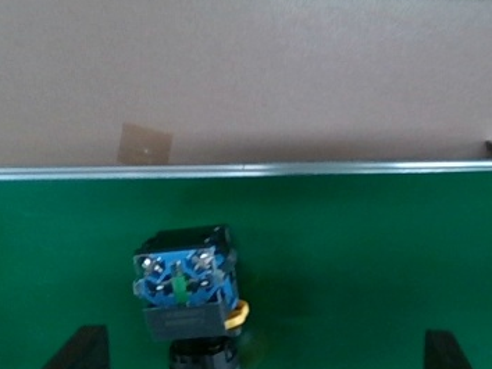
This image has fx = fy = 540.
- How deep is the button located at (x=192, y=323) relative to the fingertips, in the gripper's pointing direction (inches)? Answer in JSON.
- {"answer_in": 1.7}
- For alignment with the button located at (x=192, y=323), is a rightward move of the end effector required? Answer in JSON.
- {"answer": false}
